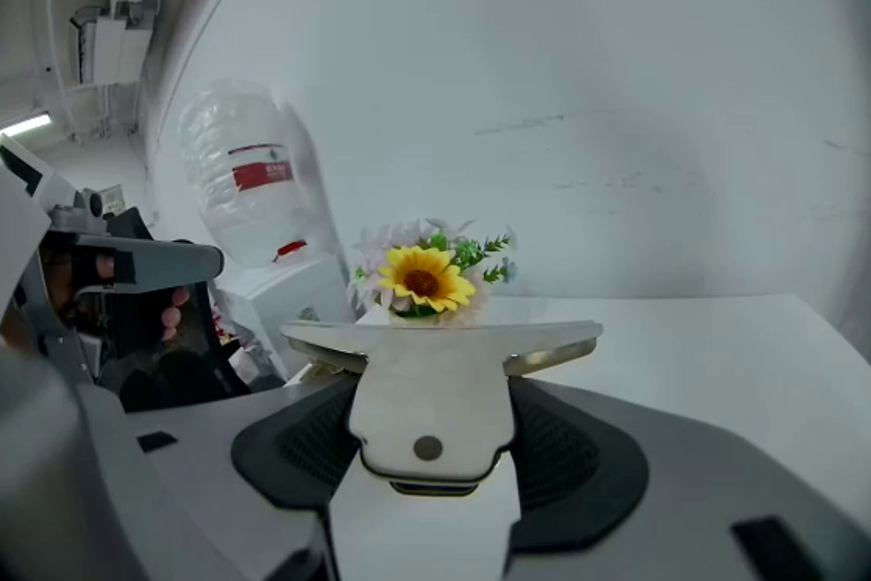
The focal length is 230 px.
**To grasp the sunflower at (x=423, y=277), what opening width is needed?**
0.087 m.

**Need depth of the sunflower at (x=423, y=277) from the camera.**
0.236 m.

